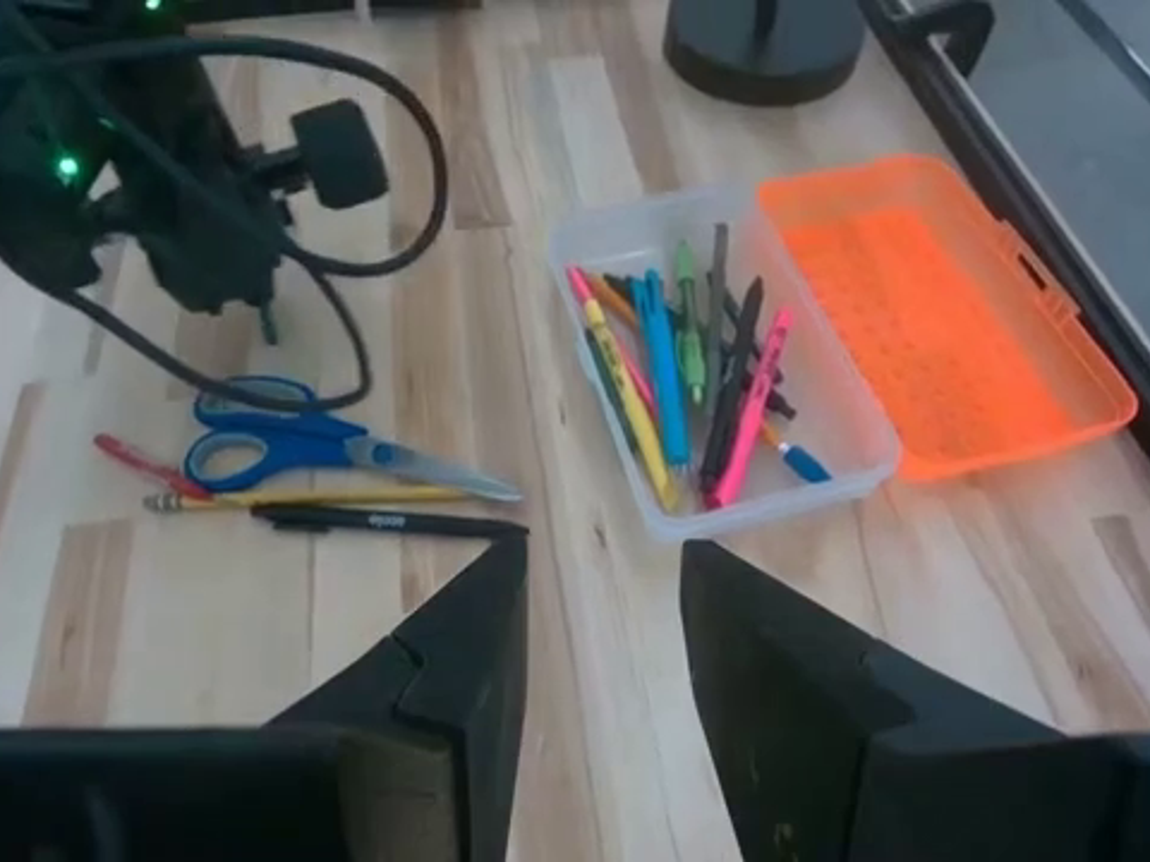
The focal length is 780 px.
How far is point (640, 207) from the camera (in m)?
0.480
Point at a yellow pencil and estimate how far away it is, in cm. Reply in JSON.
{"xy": [643, 429], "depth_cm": 41.1}
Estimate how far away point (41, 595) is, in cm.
38.7
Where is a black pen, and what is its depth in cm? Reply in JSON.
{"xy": [315, 518], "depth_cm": 40.1}
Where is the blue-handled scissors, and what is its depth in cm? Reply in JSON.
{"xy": [298, 441], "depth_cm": 42.4}
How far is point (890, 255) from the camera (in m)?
0.493
